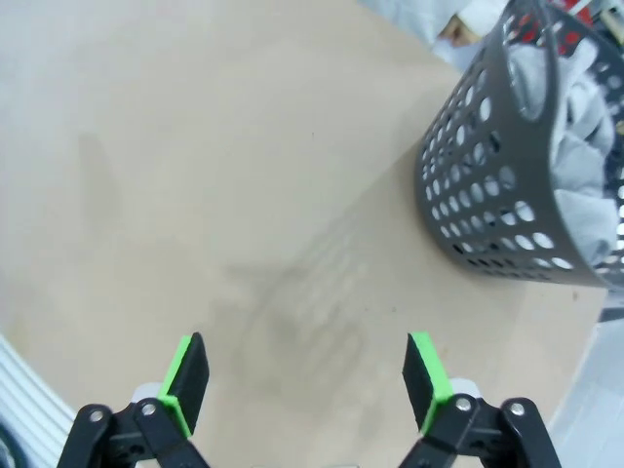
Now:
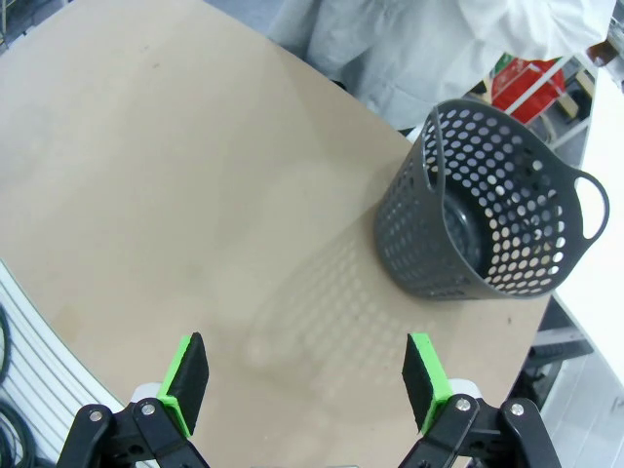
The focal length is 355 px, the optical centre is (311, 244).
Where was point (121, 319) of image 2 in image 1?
[77, 323]
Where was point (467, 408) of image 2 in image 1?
on the gripper
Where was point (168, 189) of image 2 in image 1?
[127, 143]
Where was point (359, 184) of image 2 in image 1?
[390, 120]
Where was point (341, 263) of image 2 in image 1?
[371, 230]
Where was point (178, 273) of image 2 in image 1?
[144, 256]
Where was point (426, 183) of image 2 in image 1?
[517, 105]
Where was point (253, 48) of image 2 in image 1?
out of view
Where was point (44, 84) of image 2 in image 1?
out of view
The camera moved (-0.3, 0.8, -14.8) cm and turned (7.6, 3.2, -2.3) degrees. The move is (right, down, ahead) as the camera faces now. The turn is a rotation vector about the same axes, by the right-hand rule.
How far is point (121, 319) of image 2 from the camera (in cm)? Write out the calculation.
Match in image 1: (77, 323)
Lens distortion: too large to triangulate
Estimated depth ≈ 41.8 cm
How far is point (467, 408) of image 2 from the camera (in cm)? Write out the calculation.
Match in image 1: it moves with the camera, so can't triangulate
Estimated depth ≈ 9.4 cm
